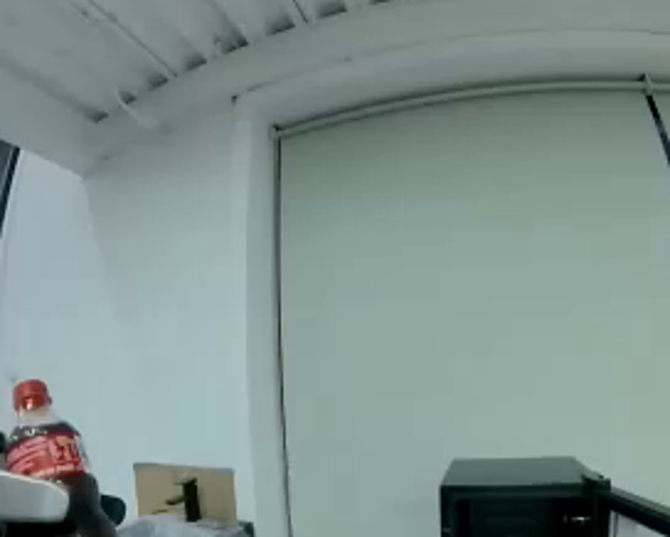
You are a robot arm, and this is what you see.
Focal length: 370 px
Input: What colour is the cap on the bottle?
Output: The bottle's cap is red.
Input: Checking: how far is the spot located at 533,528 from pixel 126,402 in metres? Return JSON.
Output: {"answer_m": 1.80}
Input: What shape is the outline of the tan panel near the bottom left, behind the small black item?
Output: Roughly rectangular
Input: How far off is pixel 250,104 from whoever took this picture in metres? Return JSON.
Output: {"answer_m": 1.91}
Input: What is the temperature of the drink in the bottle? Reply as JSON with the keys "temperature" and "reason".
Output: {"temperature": null, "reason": "can't tell the temperature from a photo"}
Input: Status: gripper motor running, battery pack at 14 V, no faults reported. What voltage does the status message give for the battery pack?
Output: 14 V
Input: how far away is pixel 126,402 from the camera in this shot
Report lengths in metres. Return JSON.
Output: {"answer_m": 1.64}
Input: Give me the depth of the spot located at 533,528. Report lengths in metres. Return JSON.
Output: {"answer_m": 0.68}
